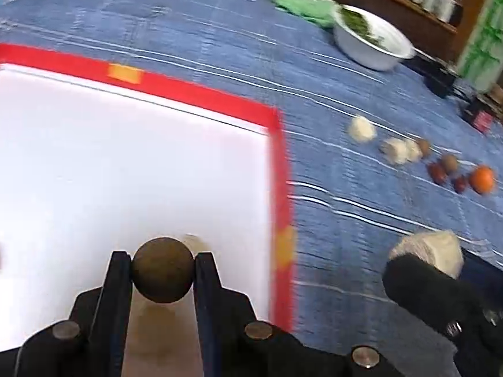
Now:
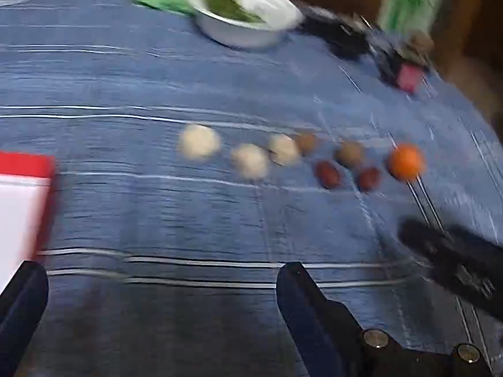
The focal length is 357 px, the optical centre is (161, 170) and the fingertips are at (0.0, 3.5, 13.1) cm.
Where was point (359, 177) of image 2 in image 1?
[454, 181]
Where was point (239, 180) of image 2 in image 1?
[386, 162]
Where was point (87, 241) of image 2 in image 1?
[304, 179]
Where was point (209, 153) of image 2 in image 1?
[370, 138]
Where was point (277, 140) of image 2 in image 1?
[409, 141]
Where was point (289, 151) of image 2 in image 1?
[416, 151]
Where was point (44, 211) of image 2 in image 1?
[280, 149]
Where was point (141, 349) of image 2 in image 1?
[351, 259]
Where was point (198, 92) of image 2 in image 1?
[345, 92]
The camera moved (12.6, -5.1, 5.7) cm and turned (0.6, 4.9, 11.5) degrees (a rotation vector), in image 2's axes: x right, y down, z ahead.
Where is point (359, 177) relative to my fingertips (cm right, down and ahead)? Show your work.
Match in image 1: (454, 181)
Lens distortion: too large to triangulate
Depth by eye ≈ 24.6 cm
Right of the camera ≈ 15.3 cm
Down from the camera ≈ 0.6 cm
Offset = (right, down, depth) - fingertips = (15.3, 0.6, 24.6) - (0.0, 3.5, 13.1) = (15.3, -2.9, 11.5) cm
Between the fingers? no
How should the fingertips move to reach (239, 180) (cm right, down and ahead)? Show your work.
Match in image 1: (386, 162)
Lens distortion: too large to triangulate
Depth by eye ≈ 24.7 cm
Right of the camera = (x - centre x) × depth / focal length = (239 - 161) × 24.7 / 357 = 5.4 cm
Down from the camera = (y - centre y) × depth / focal length = (180 - 170) × 24.7 / 357 = 0.7 cm
Offset = (right, down, depth) - fingertips = (5.4, 0.7, 24.7) - (0.0, 3.5, 13.1) = (5.4, -2.8, 11.6) cm
Between the fingers? no
